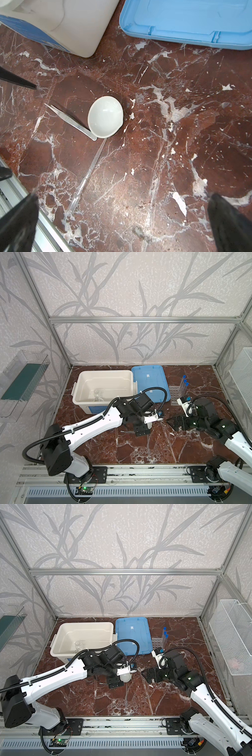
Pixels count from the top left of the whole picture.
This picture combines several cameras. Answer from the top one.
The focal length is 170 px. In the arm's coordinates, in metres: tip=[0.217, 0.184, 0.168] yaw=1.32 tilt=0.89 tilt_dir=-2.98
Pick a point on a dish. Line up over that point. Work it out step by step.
Dish: pixel (105, 117)
Where the gripper would land: (171, 180)
Gap right in the image: about -0.099 m
Gap up in the image: about 0.090 m
Image right, in the arm's axes = (cos(yaw), sin(yaw)) = (cos(1.32), sin(1.32)) = (0.248, 0.969)
Image up, in the arm's axes = (-sin(yaw), cos(yaw)) = (-0.969, 0.248)
Move = gap right * image right + gap up * image up = -0.099 * (0.248, 0.969) + 0.090 * (-0.969, 0.248) = (-0.112, -0.074) m
Goal = tip + move = (0.217, 0.184) + (-0.112, -0.074) = (0.105, 0.110) m
Distance to move = sqrt((-0.112)^2 + (-0.074)^2) = 0.134 m
Lined up already (within 0.02 m)? 0.134 >= 0.02, so no
